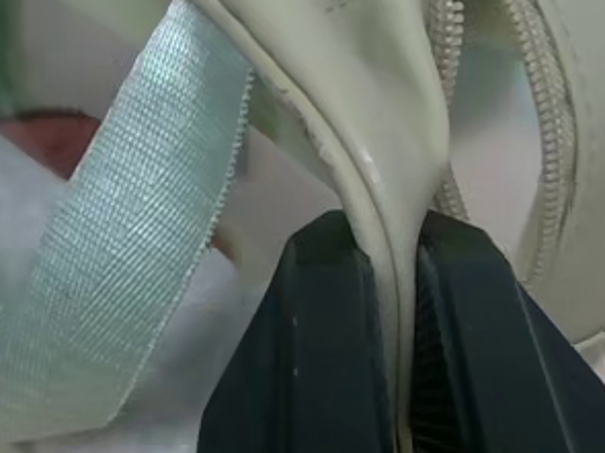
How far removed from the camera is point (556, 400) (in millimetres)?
67

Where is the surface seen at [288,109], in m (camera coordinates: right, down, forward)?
(-0.002, -0.013, 0.090)

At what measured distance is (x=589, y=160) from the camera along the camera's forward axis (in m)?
0.106

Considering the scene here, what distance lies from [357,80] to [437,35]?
0.017 m

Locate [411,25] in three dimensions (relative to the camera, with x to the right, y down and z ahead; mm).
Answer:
(13, -24, 94)

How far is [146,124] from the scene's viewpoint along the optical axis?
0.341 ft

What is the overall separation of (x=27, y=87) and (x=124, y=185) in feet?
0.429

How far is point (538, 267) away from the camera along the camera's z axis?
110mm

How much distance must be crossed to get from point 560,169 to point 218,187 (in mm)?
44

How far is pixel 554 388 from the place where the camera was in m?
0.068

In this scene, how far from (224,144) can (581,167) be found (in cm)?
4.6

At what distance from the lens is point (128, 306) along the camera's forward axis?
0.118 metres

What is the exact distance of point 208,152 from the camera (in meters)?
0.105

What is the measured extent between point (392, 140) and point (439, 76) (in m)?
0.015

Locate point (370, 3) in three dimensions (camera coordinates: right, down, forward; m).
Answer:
(0.008, -0.027, 0.097)

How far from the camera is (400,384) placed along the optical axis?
8.3 centimetres

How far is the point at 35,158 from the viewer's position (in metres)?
0.224
